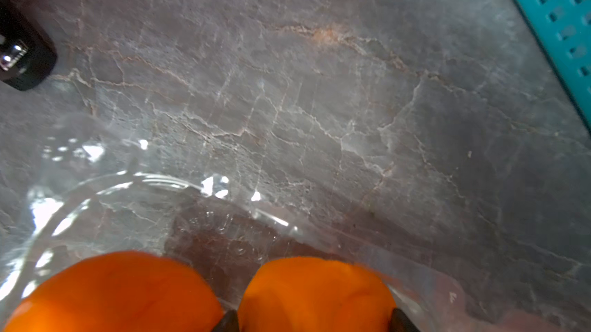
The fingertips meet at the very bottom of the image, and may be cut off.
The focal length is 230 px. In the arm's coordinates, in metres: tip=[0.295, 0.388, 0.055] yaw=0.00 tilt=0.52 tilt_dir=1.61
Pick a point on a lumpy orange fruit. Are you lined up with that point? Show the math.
Lumpy orange fruit: pixel (325, 309)
Spot straight below the gripper: (312, 327)
Gap right in the picture ~ 0.005 m
Gap up in the picture ~ 0.012 m
Picture right, in the arm's axes = (cos(yaw), sin(yaw)) = (cos(0.00), sin(0.00)) = (1.000, 0.000)
Picture up, in the arm's axes = (-sin(yaw), cos(yaw)) = (0.000, 1.000)
Move = gap right * picture right + gap up * picture up = 0.005 * (1.000, 0.000) + 0.012 * (0.000, 1.000) = (0.005, 0.012) m
New position = tip + move = (0.295, 0.388) + (0.005, 0.012) = (0.300, 0.400) m
Distance to move = sqrt(0.005**2 + 0.012**2) = 0.013 m
Lined up (within 0.02 m)? 0.013 < 0.02, so yes
